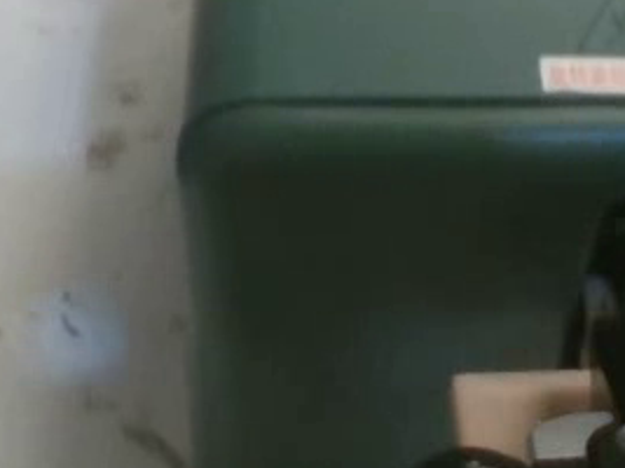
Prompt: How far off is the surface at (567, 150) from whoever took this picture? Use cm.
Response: 18.8 cm

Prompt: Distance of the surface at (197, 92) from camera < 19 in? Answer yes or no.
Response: yes

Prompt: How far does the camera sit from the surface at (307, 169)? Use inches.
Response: 7.5 in

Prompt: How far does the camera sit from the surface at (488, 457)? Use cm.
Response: 14.1 cm

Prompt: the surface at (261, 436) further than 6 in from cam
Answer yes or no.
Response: yes

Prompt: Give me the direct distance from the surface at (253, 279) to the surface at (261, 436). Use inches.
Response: 1.9 in

